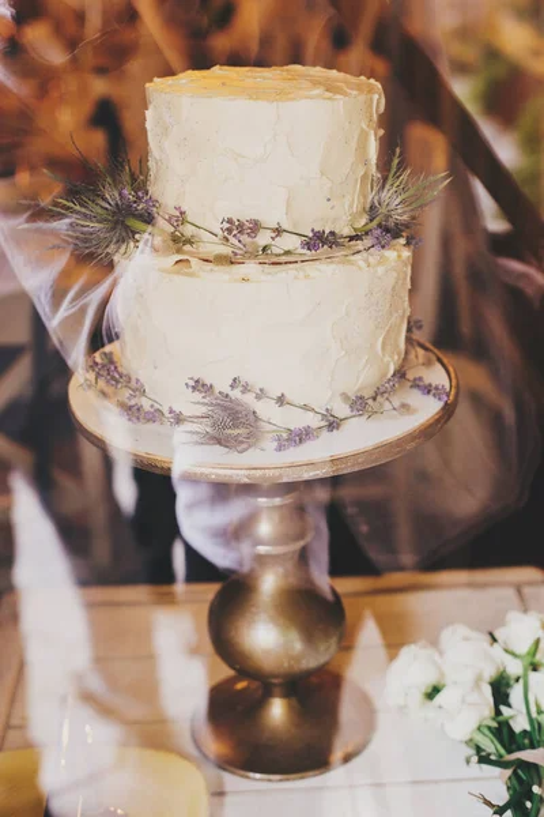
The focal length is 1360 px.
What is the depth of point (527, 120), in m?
1.213
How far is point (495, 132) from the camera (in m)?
1.216
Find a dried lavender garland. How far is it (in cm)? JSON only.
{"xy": [136, 213], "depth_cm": 100.5}
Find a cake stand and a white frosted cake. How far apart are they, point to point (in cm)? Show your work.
Cake stand: at (278, 583), depth ≈ 115.4 cm
White frosted cake: at (282, 199), depth ≈ 97.9 cm
Offset in the image plane ≈ 29.9 cm
Depth offset = 115.4 − 97.9 = 17.5 cm
Straight-line distance = √(offset in the image plane² + depth offset²) = √(29.9² + 17.5²) = 34.6 cm
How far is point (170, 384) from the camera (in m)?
1.020
